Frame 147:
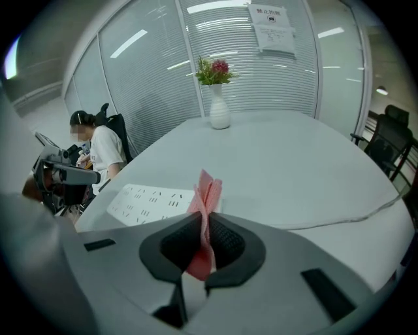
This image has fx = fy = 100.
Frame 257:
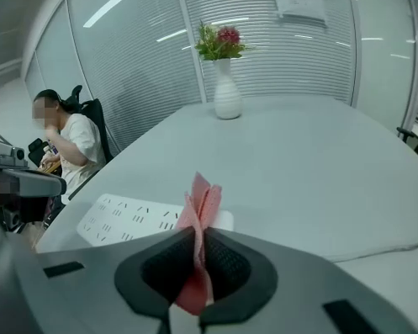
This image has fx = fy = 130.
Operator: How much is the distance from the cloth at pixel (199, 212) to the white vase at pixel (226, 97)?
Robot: about 406 millimeters
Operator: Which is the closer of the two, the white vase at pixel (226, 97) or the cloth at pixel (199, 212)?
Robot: the cloth
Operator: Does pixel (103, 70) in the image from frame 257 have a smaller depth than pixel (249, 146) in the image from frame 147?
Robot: no
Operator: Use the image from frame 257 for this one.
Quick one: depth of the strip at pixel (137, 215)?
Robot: about 148 millimeters
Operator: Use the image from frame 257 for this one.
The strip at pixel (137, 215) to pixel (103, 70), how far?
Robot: about 1429 millimeters
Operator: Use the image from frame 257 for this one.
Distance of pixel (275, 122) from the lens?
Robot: about 360 millimeters
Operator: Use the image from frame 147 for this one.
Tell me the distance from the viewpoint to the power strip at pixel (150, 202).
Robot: about 155 millimeters
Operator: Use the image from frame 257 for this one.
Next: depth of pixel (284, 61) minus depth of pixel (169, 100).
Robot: about -309 millimeters
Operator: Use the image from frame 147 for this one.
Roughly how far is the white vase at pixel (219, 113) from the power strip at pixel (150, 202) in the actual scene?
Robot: about 427 millimeters
